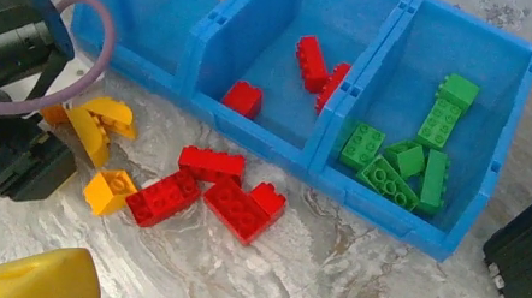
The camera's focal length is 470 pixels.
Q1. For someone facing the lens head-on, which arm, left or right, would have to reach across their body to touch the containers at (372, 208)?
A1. right

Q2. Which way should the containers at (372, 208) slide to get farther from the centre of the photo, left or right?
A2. right

